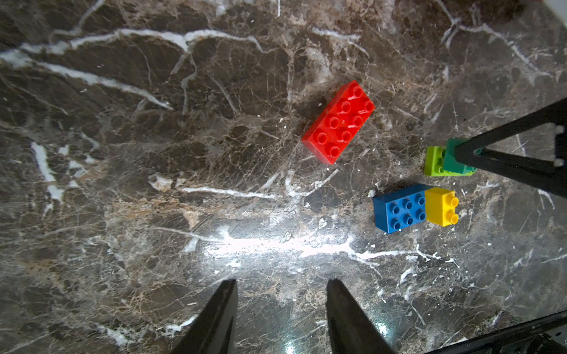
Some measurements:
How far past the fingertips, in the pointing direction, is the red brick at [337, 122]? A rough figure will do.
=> 11 centimeters.
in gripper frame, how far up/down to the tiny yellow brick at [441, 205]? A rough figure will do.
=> 2 centimeters down.
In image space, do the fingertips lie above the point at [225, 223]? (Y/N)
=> N.
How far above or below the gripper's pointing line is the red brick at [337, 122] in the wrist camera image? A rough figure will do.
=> 5 centimeters up.
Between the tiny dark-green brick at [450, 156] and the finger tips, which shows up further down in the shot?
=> The finger tips.
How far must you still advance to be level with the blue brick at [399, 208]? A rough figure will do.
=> 10 centimeters.
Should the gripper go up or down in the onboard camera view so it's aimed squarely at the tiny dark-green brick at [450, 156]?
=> Up.
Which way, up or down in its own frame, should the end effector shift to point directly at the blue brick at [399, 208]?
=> Down.
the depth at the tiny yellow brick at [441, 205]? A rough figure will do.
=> 19 centimeters.
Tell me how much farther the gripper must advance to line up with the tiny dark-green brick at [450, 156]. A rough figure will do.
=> 13 centimeters.
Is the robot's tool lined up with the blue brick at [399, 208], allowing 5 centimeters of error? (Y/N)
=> N.
